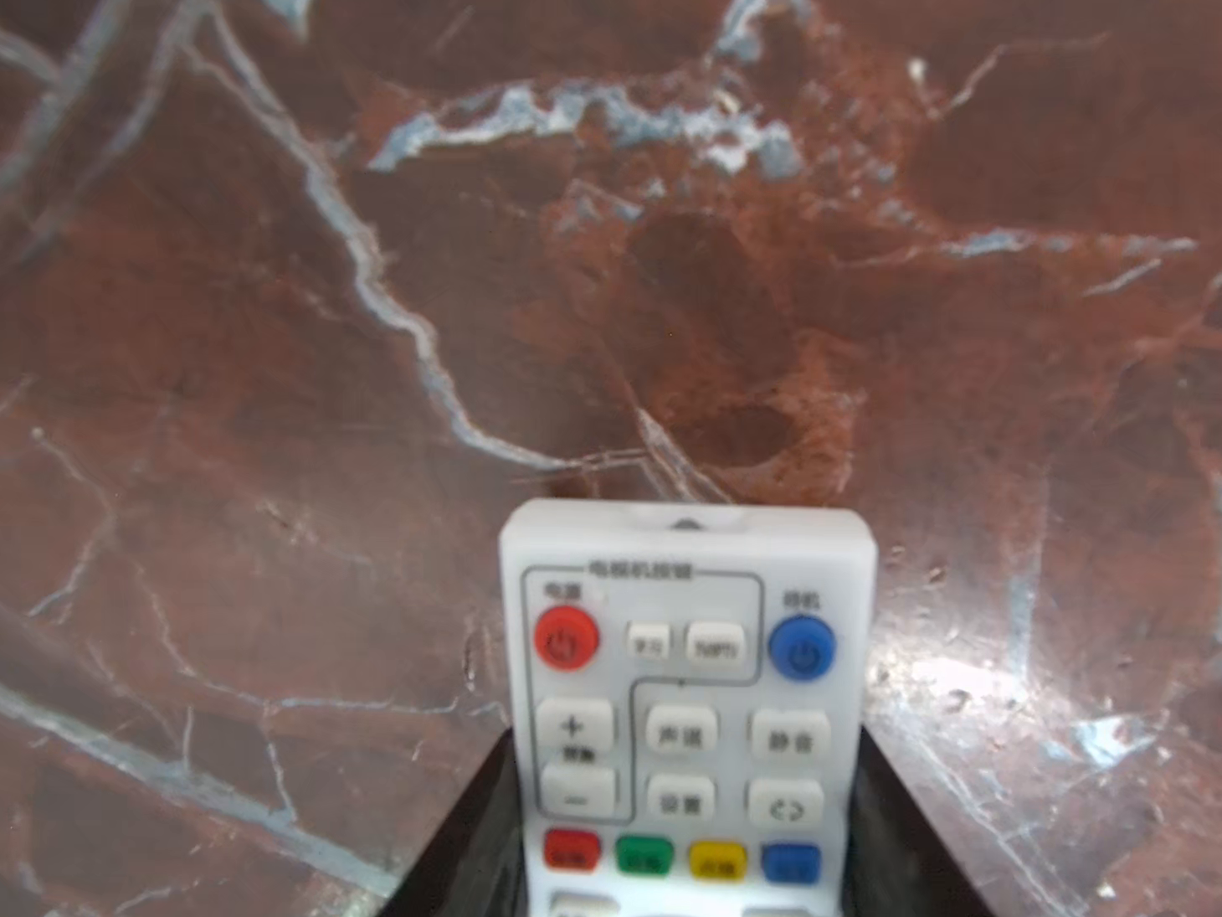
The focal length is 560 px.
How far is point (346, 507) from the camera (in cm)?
9.0
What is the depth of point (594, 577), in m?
0.073
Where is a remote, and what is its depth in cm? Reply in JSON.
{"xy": [687, 618], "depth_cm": 7.3}
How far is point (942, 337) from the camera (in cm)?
7.7
